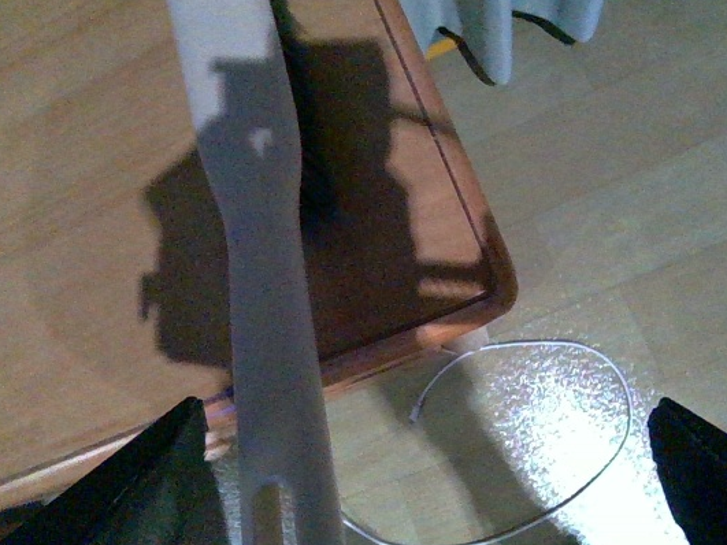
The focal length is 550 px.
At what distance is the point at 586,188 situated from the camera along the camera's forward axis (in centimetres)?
76.6

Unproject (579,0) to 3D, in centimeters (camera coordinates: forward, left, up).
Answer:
(68.5, -27.1, 34.1)

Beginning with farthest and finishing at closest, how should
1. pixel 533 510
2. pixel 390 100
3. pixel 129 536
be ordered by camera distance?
pixel 533 510, pixel 390 100, pixel 129 536

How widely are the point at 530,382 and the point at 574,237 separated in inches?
8.39

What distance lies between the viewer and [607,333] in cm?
71.2

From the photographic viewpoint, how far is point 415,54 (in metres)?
0.242

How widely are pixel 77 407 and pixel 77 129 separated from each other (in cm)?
14.9

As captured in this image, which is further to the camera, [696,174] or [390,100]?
[696,174]

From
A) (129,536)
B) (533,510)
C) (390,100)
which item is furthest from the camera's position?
(533,510)

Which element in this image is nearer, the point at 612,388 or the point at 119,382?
the point at 119,382

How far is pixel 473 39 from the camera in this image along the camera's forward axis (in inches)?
27.76

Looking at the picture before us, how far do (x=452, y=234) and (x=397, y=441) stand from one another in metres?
0.560

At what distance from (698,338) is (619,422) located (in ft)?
0.496

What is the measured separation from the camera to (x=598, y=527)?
0.653 m

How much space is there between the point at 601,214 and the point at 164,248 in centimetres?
65.1

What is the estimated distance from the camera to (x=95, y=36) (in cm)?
31.5

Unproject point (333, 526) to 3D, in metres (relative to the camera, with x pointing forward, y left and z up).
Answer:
(0.141, 0.008, -0.067)

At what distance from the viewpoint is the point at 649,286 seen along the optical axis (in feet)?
2.340

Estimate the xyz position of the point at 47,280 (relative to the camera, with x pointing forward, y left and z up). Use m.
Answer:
(0.286, 0.164, -0.004)

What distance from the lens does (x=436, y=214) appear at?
0.772 ft

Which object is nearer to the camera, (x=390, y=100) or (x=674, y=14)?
(x=390, y=100)

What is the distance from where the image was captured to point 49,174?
11.84 inches

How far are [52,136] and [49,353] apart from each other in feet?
0.395
